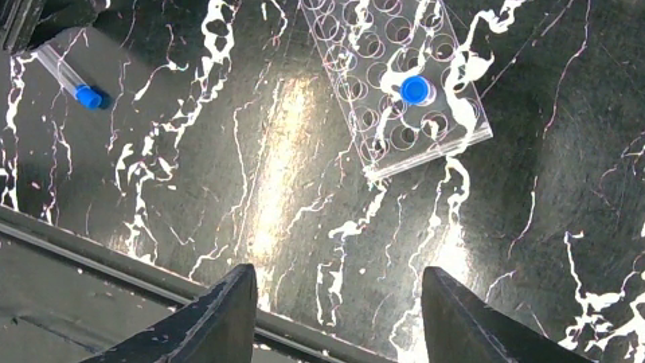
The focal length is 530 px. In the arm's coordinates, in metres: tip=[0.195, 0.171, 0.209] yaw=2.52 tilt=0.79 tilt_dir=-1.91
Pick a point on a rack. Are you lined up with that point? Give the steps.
Rack: at (366, 14)
Spot straight below the gripper: (426, 201)
Gap right in the image: about -0.037 m
Gap up in the image: about 0.117 m
Image right, in the arm's axes = (cos(yaw), sin(yaw)) = (cos(2.52), sin(2.52)) = (-0.813, 0.582)
Image up, in the arm's axes = (-sin(yaw), cos(yaw)) = (-0.582, -0.813)
Move = gap right * image right + gap up * image up = -0.037 * (-0.813, 0.582) + 0.117 * (-0.582, -0.813) = (-0.038, -0.117) m
Target = tip + move = (0.195, 0.171) + (-0.038, -0.117) = (0.157, 0.054) m
Length of the move = sqrt((-0.038)^2 + (-0.117)^2) = 0.123 m
Lined up (within 0.02 m)? 0.123 >= 0.02, so no
